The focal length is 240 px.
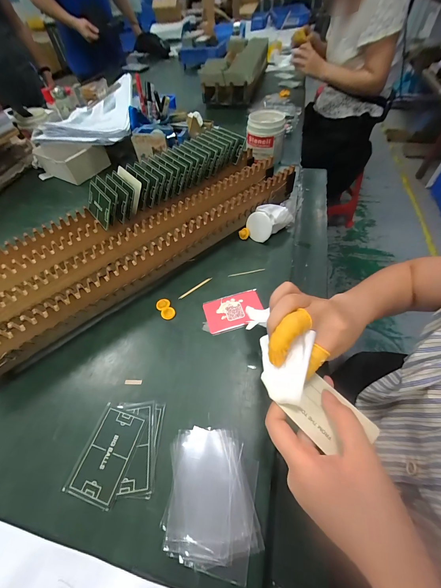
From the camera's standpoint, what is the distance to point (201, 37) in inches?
40.24

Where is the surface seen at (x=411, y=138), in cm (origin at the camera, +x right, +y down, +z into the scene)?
(162.7, -132.5, 207.5)

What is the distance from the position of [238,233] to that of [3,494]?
457mm

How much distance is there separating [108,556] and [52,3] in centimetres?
176.4

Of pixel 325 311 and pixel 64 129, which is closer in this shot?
pixel 325 311

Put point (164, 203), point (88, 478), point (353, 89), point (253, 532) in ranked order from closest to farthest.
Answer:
point (253, 532), point (88, 478), point (164, 203), point (353, 89)

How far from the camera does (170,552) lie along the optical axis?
218 mm

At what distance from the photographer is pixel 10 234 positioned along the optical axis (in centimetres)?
53.2

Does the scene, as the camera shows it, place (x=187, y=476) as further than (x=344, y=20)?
No

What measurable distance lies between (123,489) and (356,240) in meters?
1.626

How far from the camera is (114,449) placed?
27.1 centimetres

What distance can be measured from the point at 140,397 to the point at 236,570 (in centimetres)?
18.2

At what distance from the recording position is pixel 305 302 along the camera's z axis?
23.4cm

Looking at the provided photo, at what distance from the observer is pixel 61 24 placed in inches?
42.62

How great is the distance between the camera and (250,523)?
0.748 ft

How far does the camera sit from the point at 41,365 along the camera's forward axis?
33.7cm

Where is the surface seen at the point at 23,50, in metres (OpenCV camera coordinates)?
(-0.854, -1.058, 1.060)

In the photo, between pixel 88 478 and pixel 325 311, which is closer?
pixel 325 311

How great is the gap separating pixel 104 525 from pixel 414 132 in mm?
2959

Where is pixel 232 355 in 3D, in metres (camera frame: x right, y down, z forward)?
(0.017, 0.083, 0.329)

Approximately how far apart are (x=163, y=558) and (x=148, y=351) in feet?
0.665

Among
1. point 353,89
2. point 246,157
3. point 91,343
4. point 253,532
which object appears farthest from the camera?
point 353,89

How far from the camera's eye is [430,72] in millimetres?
1849
